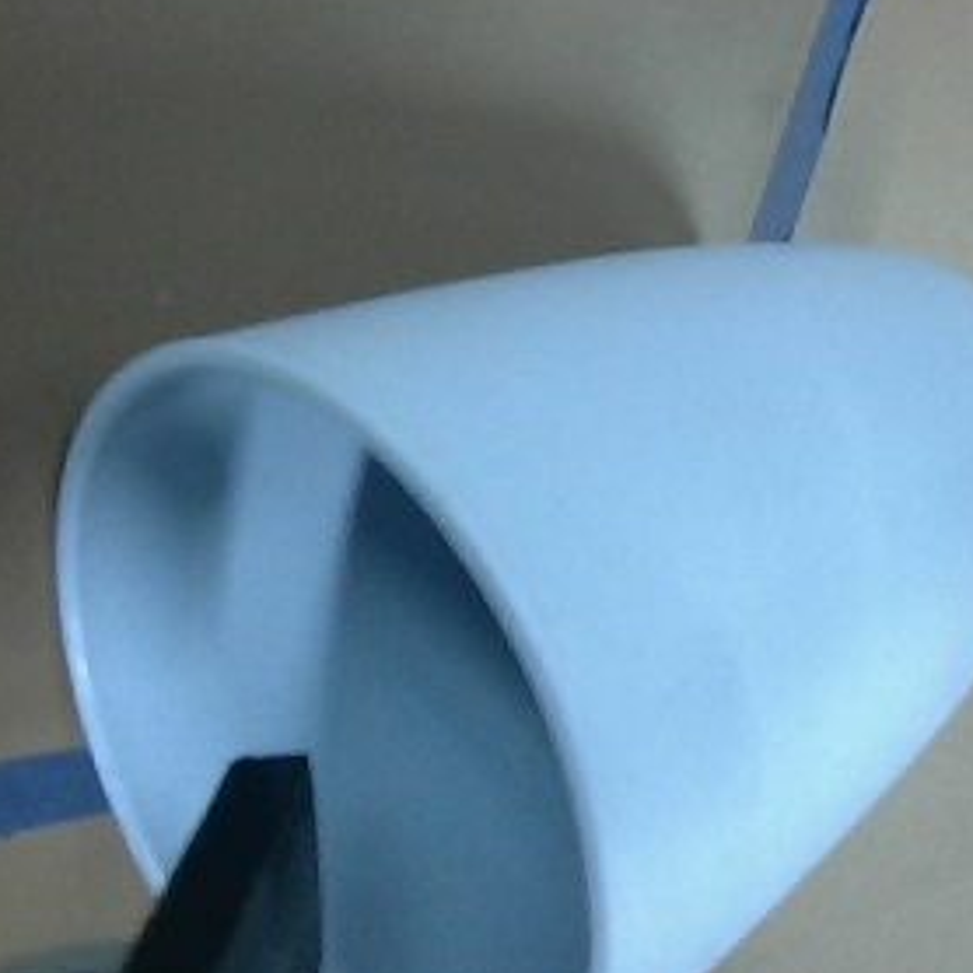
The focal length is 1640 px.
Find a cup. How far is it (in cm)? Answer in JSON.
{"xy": [610, 565], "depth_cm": 13.5}
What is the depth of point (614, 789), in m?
0.127
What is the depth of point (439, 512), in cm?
12.8
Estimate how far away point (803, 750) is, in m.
0.150
